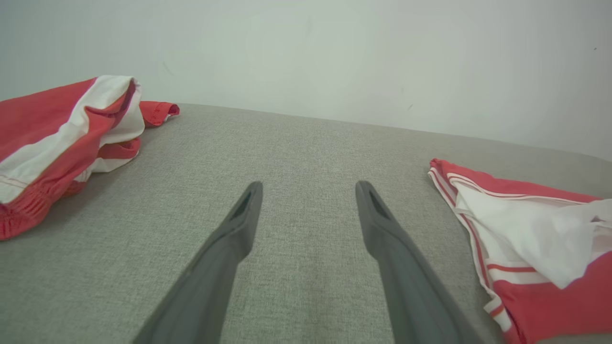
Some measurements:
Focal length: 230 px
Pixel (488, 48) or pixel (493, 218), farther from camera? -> Pixel (488, 48)
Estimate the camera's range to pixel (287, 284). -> 6.3 inches
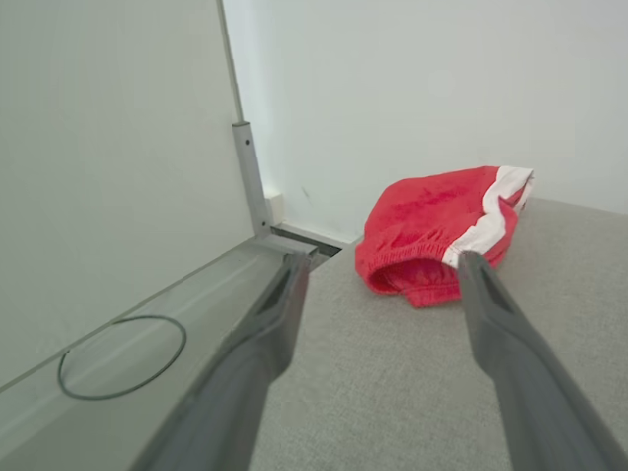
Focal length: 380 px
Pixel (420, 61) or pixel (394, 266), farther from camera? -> Pixel (420, 61)
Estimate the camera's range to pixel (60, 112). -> 26.0 inches
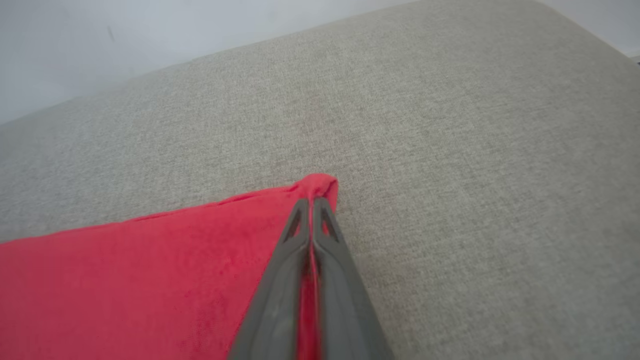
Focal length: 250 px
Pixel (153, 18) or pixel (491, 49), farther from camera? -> Pixel (153, 18)
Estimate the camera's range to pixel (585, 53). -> 6.0 inches
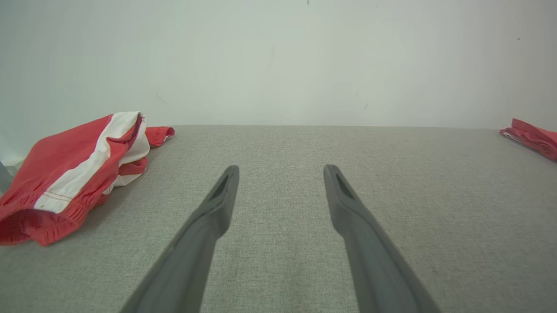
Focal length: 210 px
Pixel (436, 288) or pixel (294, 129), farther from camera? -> Pixel (294, 129)
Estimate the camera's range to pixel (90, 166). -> 8.1 inches
